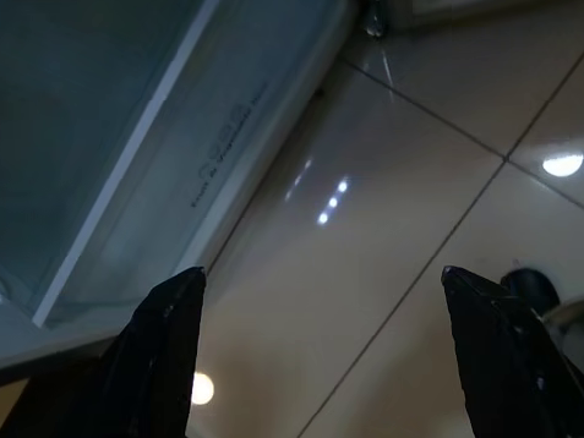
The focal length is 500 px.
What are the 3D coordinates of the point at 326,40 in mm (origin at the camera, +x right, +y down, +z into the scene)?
(39, -200, 570)

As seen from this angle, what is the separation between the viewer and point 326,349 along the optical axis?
24.64 inches

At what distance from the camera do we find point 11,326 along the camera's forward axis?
406 mm

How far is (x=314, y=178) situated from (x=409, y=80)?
165 millimetres

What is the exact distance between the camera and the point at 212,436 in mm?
655

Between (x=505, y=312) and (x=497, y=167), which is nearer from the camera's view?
(x=505, y=312)

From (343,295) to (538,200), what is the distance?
253mm

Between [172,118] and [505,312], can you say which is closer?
[505,312]

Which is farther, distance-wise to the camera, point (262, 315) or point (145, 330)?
point (262, 315)

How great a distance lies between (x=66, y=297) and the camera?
16.87 inches

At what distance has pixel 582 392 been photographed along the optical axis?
0.070 m

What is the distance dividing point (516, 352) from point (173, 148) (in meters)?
0.400

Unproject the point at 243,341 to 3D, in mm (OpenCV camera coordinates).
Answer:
(-64, 161, 651)

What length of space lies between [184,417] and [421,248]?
0.542 metres

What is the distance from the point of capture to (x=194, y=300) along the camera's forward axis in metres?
0.102

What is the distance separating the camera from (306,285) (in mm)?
634

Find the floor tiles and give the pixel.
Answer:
(416, 187)

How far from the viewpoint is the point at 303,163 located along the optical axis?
0.639 m
